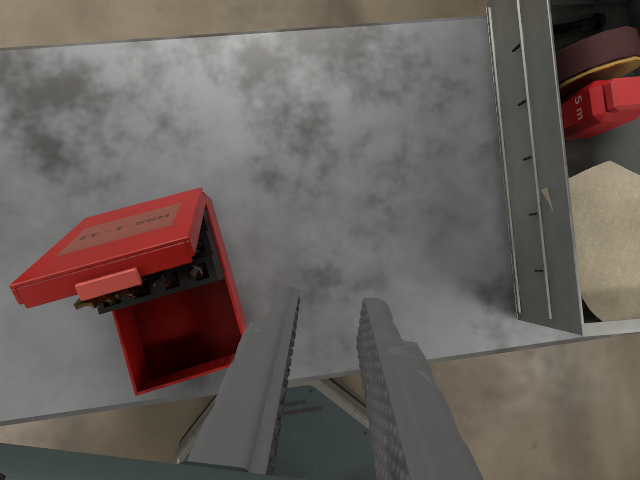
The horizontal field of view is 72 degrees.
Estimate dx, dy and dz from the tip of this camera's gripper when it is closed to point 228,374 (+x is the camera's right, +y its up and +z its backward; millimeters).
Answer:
(-29, -1, 84)

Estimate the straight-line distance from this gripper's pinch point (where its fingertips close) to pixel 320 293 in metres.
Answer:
0.299

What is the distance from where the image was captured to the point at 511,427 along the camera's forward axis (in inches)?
58.74

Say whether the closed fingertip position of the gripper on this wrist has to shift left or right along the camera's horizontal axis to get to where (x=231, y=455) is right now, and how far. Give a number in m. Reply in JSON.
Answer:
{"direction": "left", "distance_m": 0.022}

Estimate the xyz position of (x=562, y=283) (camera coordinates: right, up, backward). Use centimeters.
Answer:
(23.7, -4.2, -43.3)

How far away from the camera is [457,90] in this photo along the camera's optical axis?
1.740 ft

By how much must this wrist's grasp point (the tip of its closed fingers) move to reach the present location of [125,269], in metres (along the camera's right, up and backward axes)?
(-0.132, 0.016, -0.088)

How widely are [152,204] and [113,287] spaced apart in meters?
0.144

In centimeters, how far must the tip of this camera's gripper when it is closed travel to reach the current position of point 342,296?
30.3

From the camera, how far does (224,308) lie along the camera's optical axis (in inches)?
19.29

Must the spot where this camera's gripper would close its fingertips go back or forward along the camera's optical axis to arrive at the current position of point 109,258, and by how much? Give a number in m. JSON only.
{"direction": "forward", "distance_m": 0.084}

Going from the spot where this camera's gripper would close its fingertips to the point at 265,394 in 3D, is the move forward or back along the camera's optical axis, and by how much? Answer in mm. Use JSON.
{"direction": "back", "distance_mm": 92}

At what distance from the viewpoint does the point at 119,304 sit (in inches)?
15.53

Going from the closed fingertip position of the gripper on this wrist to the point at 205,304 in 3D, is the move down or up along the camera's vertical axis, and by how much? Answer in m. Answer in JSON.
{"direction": "down", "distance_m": 0.035}

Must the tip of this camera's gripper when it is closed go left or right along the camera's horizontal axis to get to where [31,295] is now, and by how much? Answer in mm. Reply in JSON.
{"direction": "left", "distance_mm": 191}

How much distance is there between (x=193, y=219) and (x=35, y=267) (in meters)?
0.111

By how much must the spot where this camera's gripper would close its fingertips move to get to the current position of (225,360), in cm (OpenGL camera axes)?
(-10.3, -9.1, -26.0)

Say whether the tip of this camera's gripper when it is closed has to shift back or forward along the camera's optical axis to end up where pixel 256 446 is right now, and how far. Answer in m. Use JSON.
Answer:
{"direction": "back", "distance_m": 0.110}

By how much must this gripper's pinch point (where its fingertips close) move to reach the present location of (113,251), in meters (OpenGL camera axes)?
(-0.144, 0.028, -0.095)

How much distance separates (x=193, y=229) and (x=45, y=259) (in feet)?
0.358
